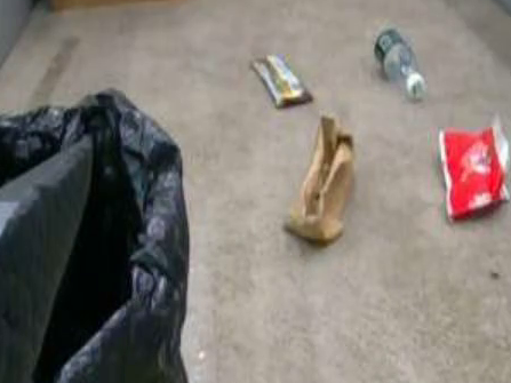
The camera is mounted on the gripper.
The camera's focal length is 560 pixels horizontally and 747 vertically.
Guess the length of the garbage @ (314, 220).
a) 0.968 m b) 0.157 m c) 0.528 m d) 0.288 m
b
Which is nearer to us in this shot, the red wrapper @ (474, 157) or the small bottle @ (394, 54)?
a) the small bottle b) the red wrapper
b
